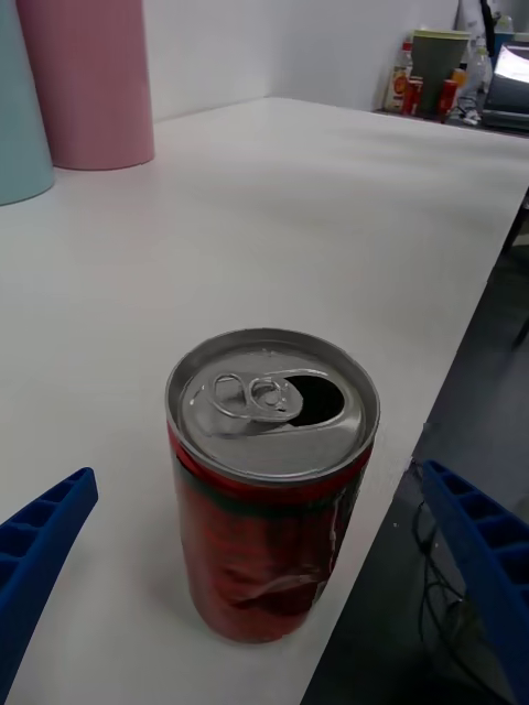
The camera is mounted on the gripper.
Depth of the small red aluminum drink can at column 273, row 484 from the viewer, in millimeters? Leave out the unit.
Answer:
92
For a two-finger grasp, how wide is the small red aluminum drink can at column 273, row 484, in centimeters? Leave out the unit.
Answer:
4.7
